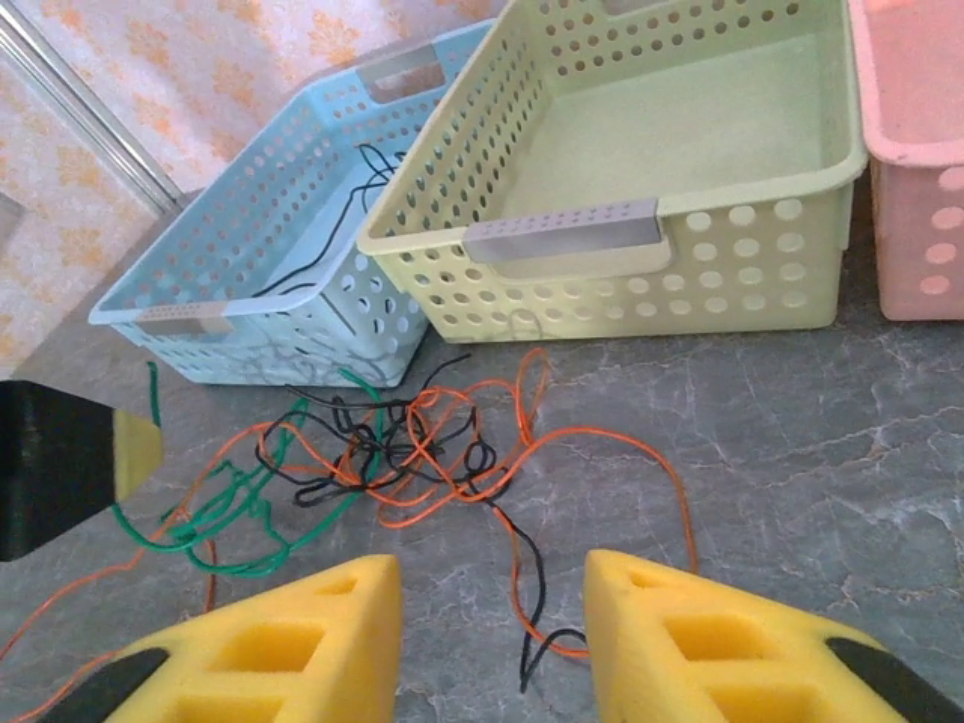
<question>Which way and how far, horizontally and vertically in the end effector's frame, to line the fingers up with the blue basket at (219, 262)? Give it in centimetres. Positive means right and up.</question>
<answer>(-20.5, -5.8)</answer>
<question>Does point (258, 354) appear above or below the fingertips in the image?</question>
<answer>above</answer>
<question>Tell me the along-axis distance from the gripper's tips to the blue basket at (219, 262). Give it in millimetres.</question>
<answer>364</answer>
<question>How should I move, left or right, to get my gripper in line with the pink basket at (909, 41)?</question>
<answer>right</answer>
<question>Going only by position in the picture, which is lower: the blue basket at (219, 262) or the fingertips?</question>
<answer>the fingertips</answer>
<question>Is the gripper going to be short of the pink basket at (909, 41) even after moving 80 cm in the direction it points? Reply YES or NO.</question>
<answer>NO</answer>
